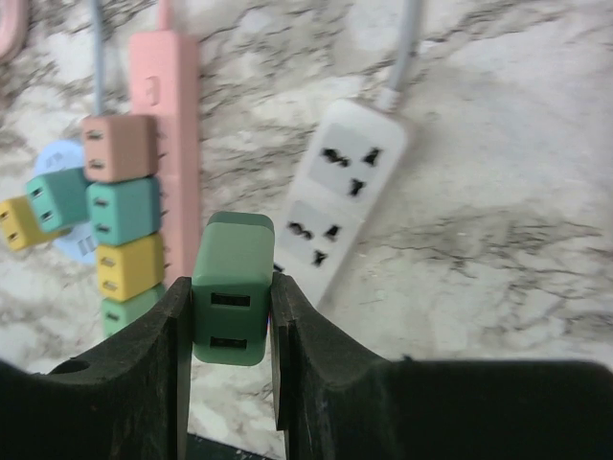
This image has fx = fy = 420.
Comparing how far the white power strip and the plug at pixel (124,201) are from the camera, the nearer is the white power strip.
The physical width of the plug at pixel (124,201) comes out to 0.046 m.
